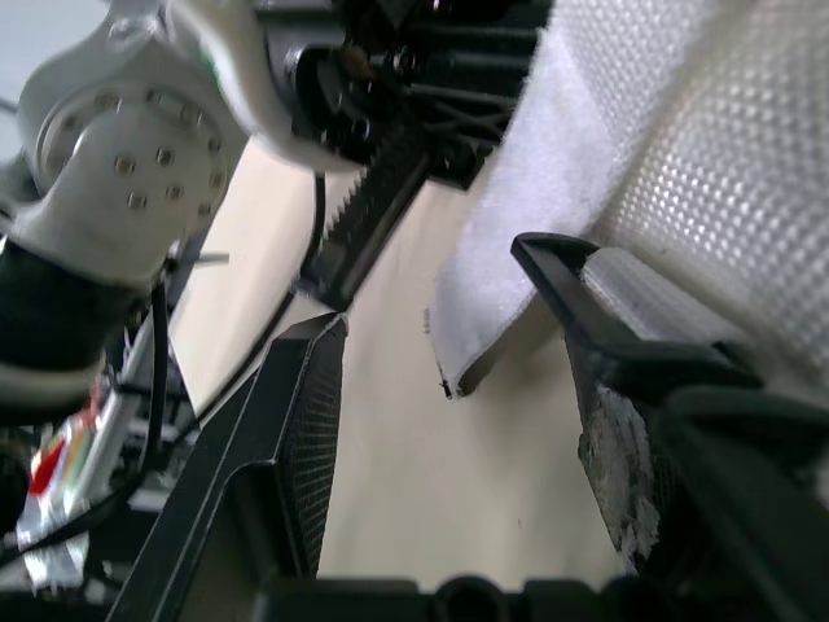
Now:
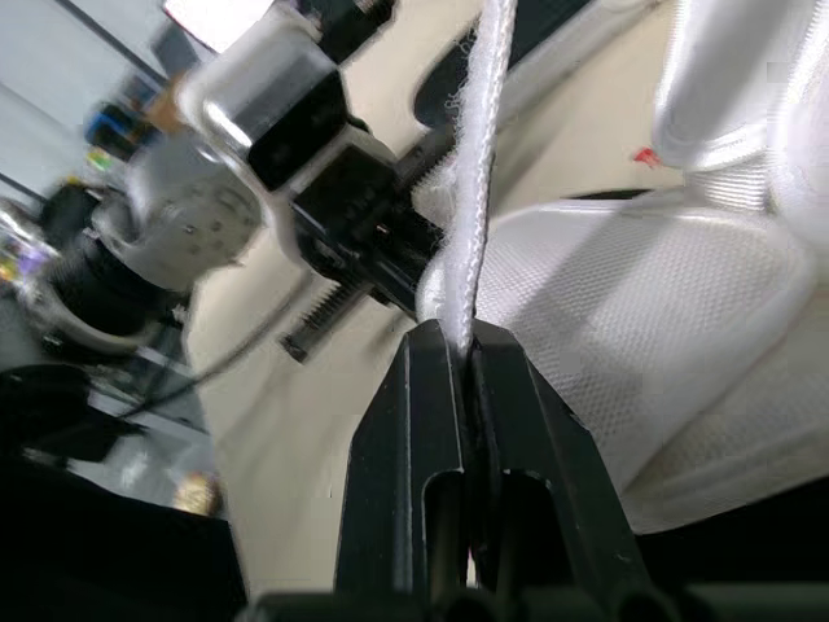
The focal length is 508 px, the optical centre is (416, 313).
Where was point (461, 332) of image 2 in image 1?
moved
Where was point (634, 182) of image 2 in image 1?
out of view
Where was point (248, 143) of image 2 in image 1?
out of view
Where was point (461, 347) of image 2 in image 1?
moved
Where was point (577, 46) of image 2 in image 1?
out of view
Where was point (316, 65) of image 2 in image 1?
out of view
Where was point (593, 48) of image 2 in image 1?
out of view
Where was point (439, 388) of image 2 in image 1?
on the gripper
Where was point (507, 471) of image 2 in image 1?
on the gripper
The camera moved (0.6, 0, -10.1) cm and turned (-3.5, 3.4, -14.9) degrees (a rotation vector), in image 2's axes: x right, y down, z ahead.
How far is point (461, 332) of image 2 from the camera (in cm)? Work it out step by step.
Match in image 1: it moved, so can't triangulate
Depth ~ 8.0 cm
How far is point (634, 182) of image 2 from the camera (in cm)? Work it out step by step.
Match in image 1: out of view, so can't triangulate
Depth ~ 20.3 cm
